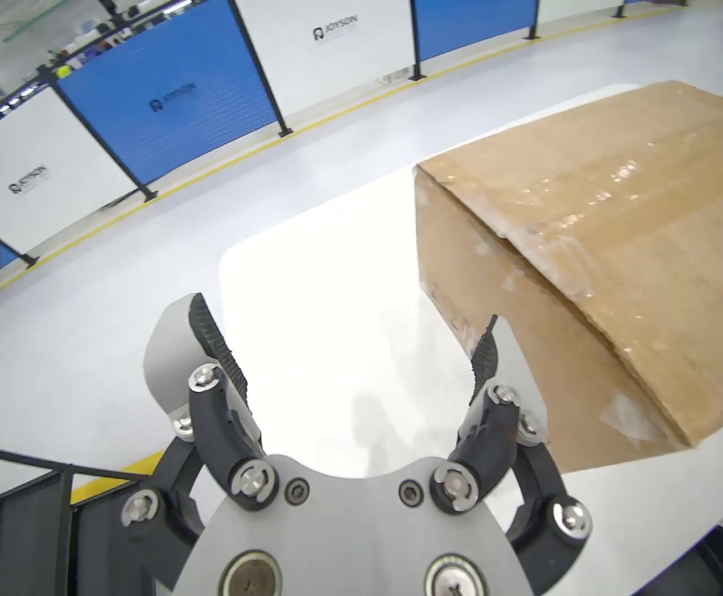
larger camera distance the point at (487, 27) or the box at (592, 225): The point at (487, 27)
larger camera distance the point at (119, 443) or the point at (107, 123): The point at (107, 123)
larger camera distance the point at (340, 37) or the point at (301, 284): The point at (340, 37)
the point at (255, 70) distance from viewpoint: 2.1 meters
